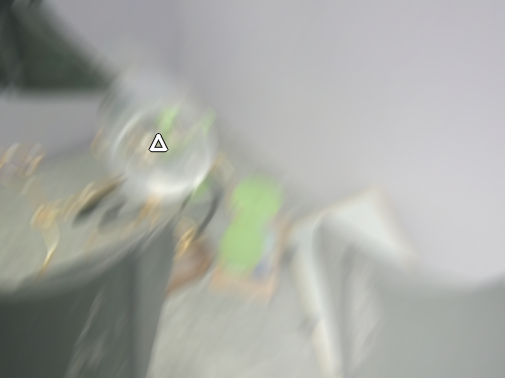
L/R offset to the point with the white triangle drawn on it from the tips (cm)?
Left by 6.1 centimeters.
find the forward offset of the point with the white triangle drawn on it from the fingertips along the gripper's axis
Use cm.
6.6 centimeters.
